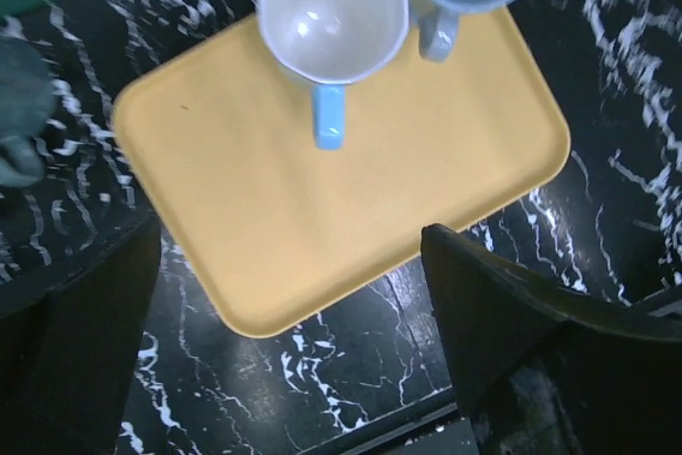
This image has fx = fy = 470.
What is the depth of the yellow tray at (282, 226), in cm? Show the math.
Physical size ~ 30.8 cm
Edge pixels: (169, 228), (518, 31)
Apparent size = sqrt((518 - 169)**2 + (228 - 31)**2) = 401 px
Distance = focal length * physical size / apparent size = 470 * 30.8 / 401 = 36.1 cm
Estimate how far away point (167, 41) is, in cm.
36.0
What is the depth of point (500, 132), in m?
0.369
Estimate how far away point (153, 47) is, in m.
0.360
